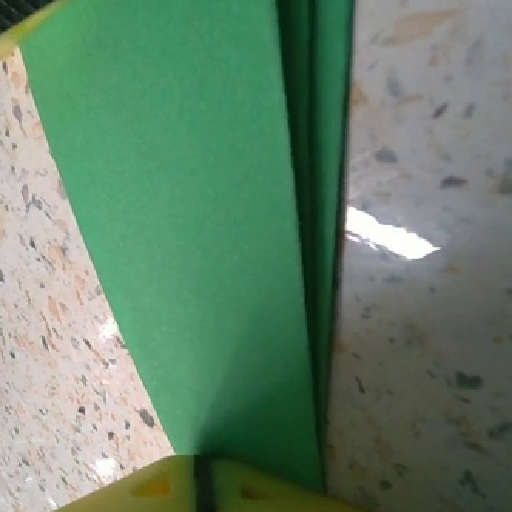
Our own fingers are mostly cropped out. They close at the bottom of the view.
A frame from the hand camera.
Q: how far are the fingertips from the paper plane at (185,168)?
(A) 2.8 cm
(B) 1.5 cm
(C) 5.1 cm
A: (C)
